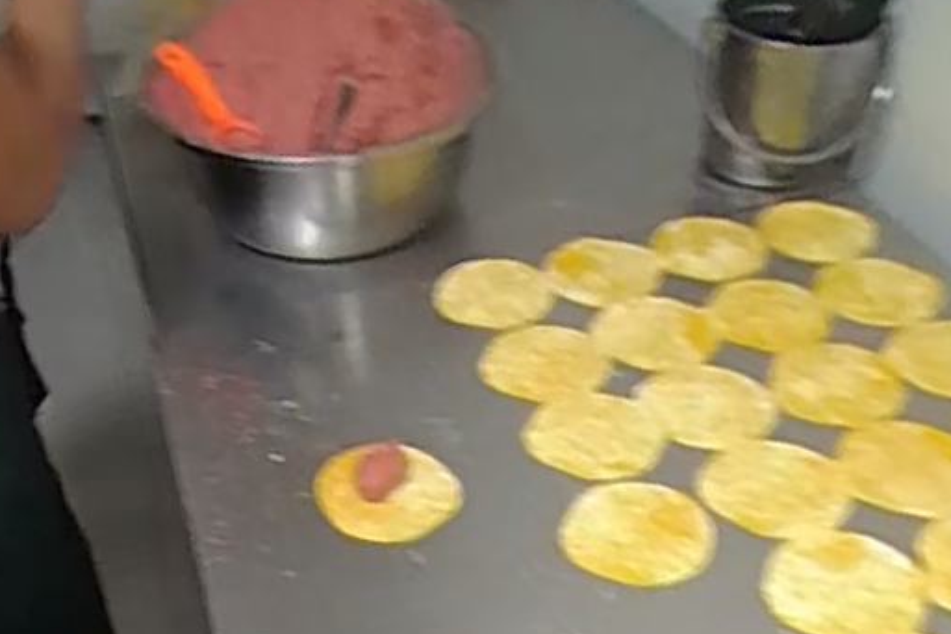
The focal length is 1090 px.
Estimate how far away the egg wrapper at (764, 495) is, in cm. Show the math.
Edge pixels: (700, 469), (849, 511)
True span ≈ 9.7 cm
Apparent span = √((849 - 700)² + (511 - 469)²) = 155 px
Depth = focal length · true span / apparent span = 1090 · 9.7 / 155 = 68.2 cm
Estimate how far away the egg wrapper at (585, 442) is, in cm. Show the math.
Edge pixels: (521, 440), (667, 441)
True span ≈ 9.7 cm
Apparent span = √((667 - 521)² + (441 - 440)²) = 146 px
Depth = focal length · true span / apparent span = 1090 · 9.7 / 146 = 72.4 cm
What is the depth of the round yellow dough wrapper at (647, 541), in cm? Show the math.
Edge pixels: (557, 535), (716, 535)
True span ≈ 9.7 cm
Apparent span = 716 - 557 = 159 px
Depth = focal length · true span / apparent span = 1090 · 9.7 / 159 = 66.5 cm
